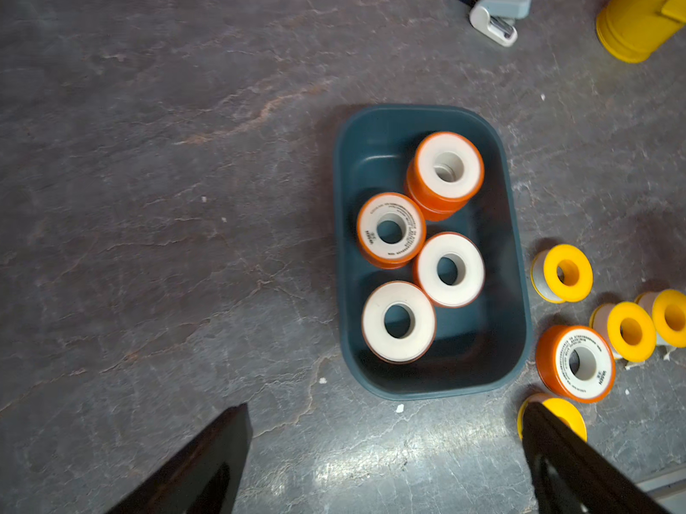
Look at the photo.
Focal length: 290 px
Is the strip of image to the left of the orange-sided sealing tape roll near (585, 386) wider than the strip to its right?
yes
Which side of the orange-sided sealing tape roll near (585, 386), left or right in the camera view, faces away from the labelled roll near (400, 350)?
right
